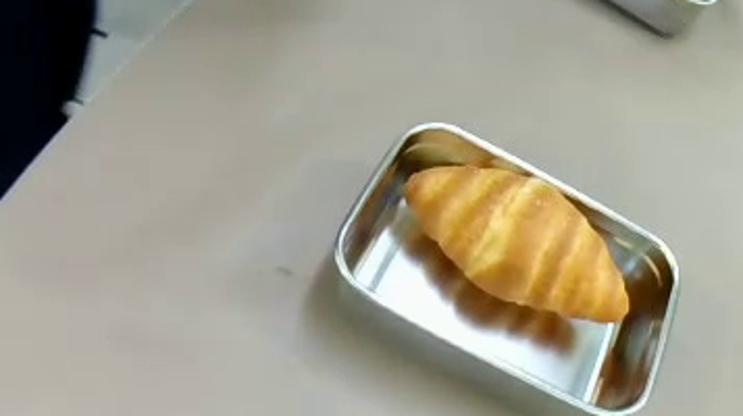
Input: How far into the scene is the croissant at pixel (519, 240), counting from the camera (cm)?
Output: 42.0 cm
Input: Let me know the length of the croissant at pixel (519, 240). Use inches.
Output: 4.7 in
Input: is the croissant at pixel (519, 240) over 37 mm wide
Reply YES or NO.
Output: YES
